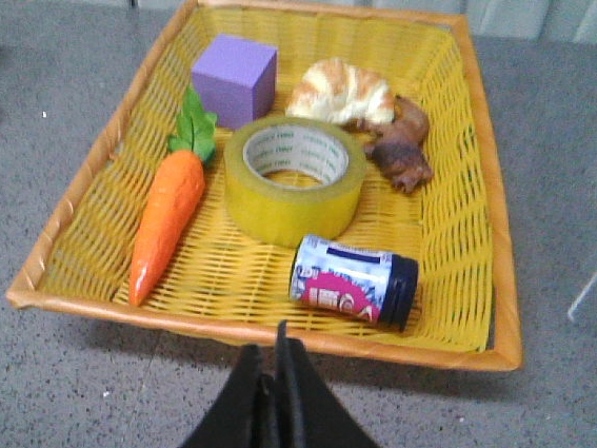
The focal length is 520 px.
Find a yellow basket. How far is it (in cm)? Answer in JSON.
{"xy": [222, 289], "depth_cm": 37.6}
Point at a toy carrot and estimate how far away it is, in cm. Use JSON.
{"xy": [178, 184], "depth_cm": 39.8}
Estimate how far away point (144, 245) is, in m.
0.368
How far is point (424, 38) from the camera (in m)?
0.523
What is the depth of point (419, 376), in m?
0.337
